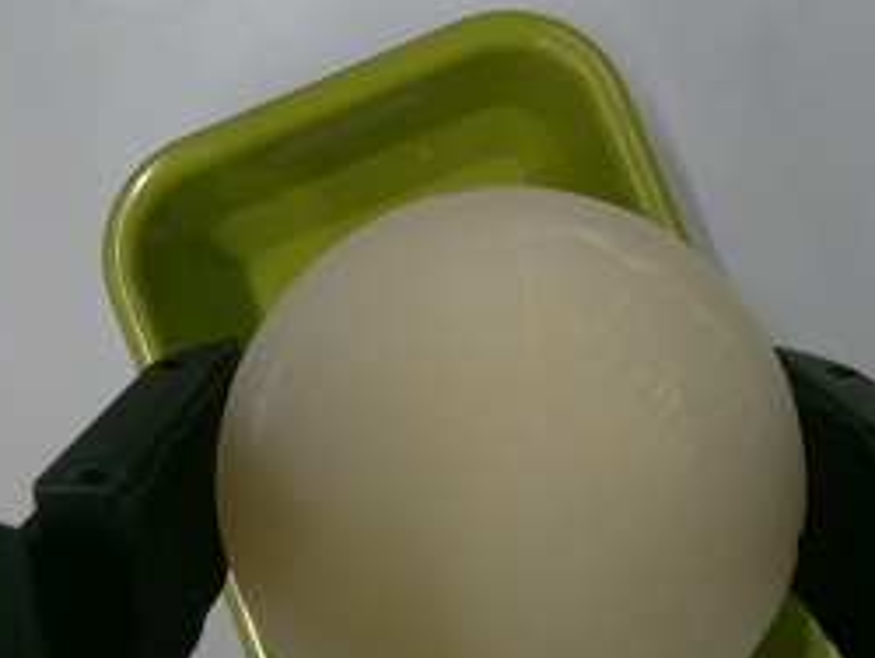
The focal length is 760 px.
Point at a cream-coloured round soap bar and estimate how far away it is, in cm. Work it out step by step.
Location: (509, 442)
Opposite edges: (222, 470), (799, 470)
Apparent size = 799 - 222 = 577 px
Physical size ≈ 6.2 cm
Distance from the camera = focal length * physical size / apparent size = 760 * 6.2 / 577 = 8.2 cm
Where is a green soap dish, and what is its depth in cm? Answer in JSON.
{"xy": [495, 103], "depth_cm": 14.0}
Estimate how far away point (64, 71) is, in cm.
16.9
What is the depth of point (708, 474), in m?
0.077
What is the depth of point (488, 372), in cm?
7.5
